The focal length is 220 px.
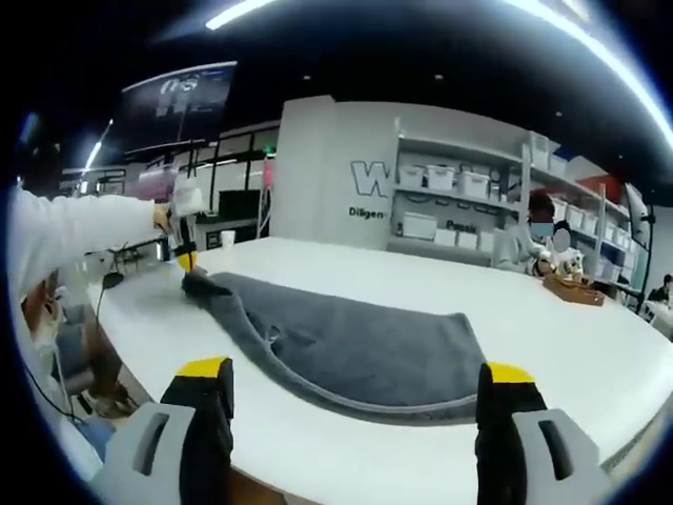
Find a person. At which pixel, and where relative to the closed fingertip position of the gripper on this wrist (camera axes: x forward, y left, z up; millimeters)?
(536,238), offset (947, -1238, 215)

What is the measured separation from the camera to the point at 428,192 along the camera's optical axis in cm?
205.3

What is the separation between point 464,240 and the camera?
7.510ft

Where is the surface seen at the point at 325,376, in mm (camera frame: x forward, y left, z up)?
(280, 31, -158)

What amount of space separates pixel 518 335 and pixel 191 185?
0.801m

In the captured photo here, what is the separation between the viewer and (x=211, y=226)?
2.145 m

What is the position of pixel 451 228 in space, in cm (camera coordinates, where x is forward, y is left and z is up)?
(262.8, -133.5, 43.1)

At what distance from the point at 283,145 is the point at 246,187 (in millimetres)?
1322

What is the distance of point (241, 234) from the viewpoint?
2811 millimetres

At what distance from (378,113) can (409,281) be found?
2.737 meters

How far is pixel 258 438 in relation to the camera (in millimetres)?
169

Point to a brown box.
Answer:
(576, 291)

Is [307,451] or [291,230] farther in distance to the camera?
[291,230]

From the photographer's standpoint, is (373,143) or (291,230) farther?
(291,230)

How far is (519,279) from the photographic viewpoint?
950 mm

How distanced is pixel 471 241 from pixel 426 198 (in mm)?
796

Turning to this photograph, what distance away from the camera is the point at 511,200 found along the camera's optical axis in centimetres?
229.4

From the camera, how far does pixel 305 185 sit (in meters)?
2.837
